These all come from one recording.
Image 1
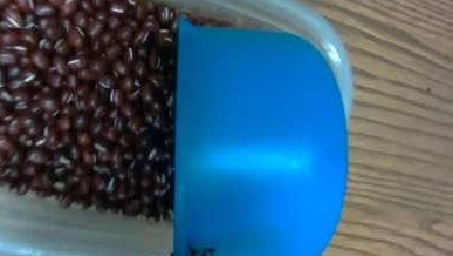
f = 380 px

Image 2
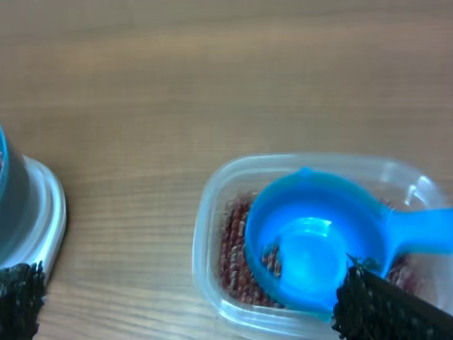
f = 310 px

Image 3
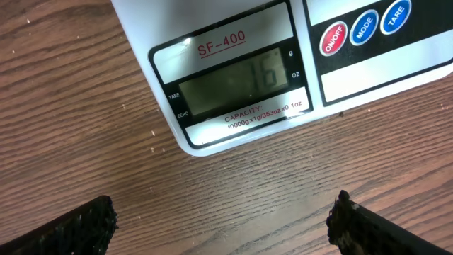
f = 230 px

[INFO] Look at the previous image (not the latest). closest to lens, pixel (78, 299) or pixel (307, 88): pixel (78, 299)
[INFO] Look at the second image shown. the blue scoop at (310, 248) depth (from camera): 8.9 inches
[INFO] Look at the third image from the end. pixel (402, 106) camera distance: 10.7 inches
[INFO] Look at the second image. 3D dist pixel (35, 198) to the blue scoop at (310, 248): 9.3 inches
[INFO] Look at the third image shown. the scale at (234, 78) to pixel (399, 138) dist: 4.3 inches
